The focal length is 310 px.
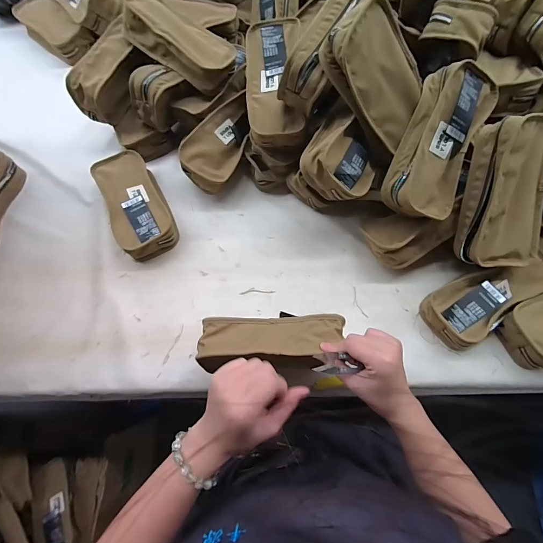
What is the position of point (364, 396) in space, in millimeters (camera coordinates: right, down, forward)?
(104, 139, 345)

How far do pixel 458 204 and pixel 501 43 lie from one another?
0.286 m

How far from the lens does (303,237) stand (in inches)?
20.68

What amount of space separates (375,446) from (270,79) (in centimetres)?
62.5

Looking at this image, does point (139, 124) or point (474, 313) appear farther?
point (139, 124)

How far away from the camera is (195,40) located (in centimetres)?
49.8

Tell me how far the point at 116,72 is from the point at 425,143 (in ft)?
1.651

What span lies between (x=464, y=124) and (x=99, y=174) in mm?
557

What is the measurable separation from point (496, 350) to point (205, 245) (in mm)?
473

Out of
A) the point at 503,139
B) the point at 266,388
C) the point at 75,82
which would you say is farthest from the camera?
the point at 75,82

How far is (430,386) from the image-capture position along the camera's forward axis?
45.2cm

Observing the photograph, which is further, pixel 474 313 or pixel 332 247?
pixel 332 247

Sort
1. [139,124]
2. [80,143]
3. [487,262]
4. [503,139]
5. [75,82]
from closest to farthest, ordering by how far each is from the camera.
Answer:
[503,139] → [487,262] → [75,82] → [139,124] → [80,143]

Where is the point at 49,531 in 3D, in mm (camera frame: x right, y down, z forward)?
(-474, 555, 690)

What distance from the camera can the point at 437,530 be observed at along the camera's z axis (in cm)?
26.8

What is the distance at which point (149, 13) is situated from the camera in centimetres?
48.2

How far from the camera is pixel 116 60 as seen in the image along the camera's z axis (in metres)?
0.514

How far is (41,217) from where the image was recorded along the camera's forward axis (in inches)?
22.36

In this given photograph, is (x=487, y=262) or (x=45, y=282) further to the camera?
(x=45, y=282)

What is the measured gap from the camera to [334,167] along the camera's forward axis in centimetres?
38.5

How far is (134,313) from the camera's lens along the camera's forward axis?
49.4 cm

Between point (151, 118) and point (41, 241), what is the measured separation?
29.1cm

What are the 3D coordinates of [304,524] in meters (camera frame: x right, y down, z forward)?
(0.031, 0.233, 0.291)
